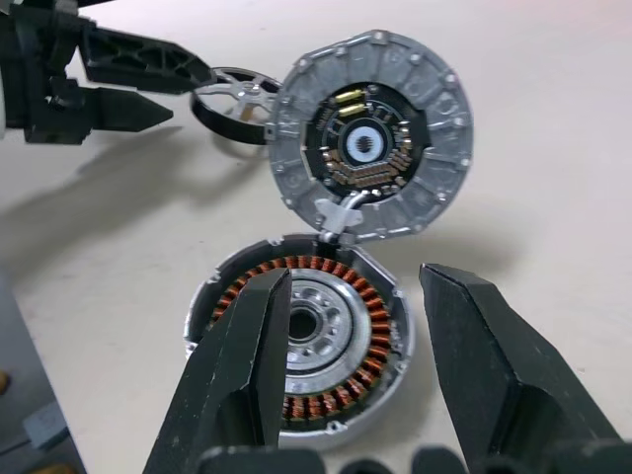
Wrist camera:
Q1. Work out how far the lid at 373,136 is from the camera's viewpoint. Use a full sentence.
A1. The lid at 373,136 lies at roughly 0.174 metres from the camera.

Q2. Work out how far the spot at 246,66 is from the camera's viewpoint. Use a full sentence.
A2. The spot at 246,66 lies at roughly 0.370 metres from the camera.

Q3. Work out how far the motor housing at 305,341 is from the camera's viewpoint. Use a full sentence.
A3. The motor housing at 305,341 lies at roughly 0.162 metres from the camera.

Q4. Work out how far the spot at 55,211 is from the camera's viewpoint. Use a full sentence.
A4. The spot at 55,211 lies at roughly 0.243 metres from the camera.

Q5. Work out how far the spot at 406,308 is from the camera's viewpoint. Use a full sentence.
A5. The spot at 406,308 lies at roughly 0.166 metres from the camera.

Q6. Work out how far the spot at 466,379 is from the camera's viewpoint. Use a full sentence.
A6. The spot at 466,379 lies at roughly 0.075 metres from the camera.

